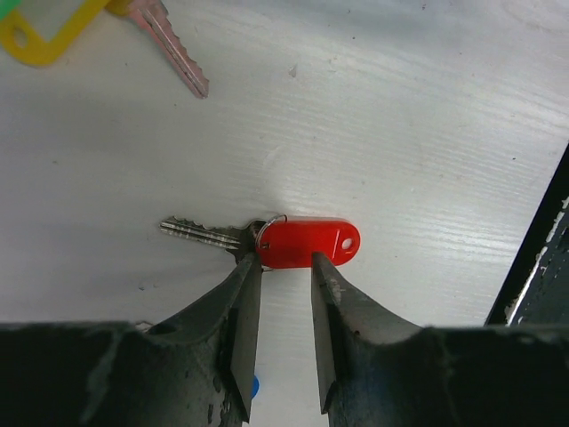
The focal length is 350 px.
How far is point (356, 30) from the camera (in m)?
0.13
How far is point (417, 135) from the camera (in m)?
0.15
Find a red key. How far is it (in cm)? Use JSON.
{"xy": [287, 244], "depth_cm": 14.8}
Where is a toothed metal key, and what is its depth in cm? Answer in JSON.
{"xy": [148, 13], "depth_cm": 11.3}
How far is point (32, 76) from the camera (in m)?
0.11
